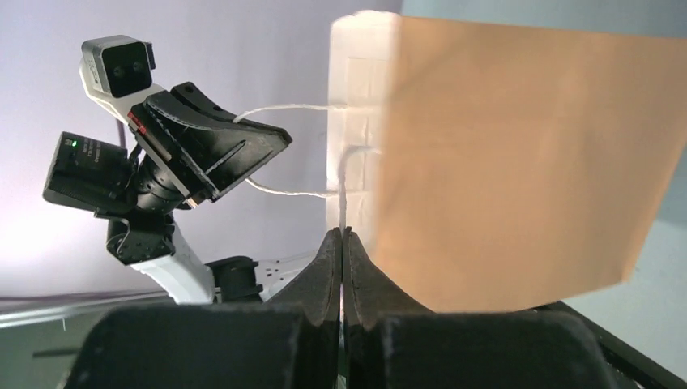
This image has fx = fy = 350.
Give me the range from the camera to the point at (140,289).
It's about 0.825 meters away.

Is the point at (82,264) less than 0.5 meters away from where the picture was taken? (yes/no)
no

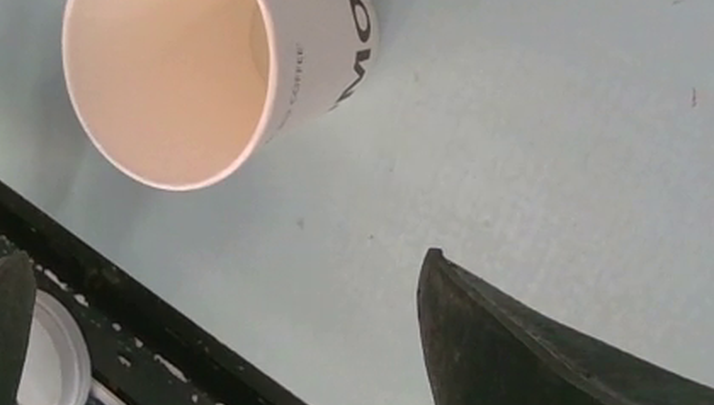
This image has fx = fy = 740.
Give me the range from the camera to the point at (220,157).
It's about 0.249 meters away.

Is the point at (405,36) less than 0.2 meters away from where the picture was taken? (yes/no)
no

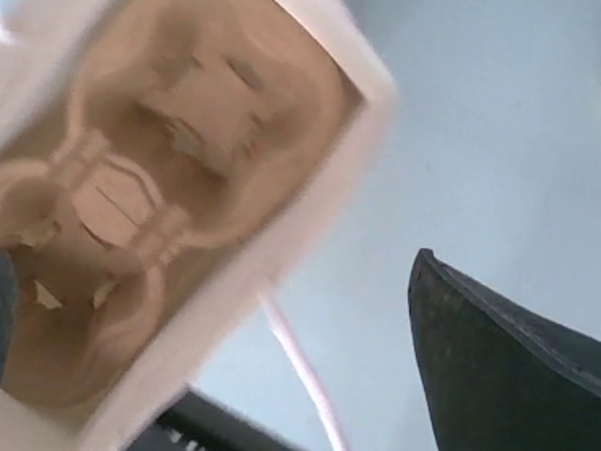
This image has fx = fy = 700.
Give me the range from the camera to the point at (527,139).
It's about 0.466 meters away.

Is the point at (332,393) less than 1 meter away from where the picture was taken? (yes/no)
yes

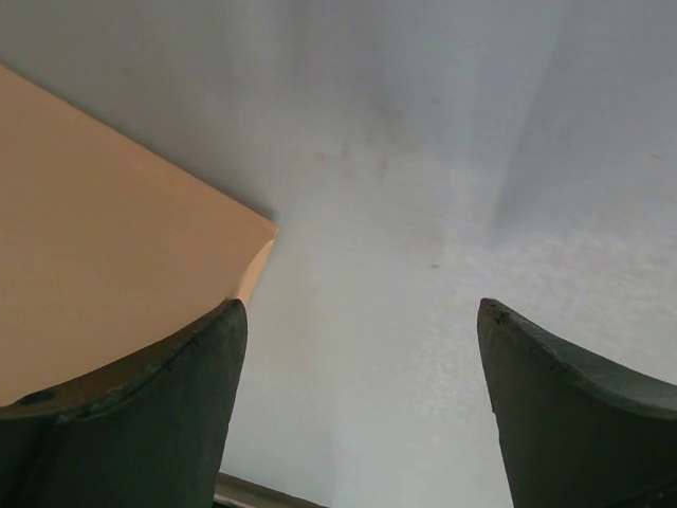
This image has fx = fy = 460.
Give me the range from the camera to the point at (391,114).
It's about 0.144 meters away.

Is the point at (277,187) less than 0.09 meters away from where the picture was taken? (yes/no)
no

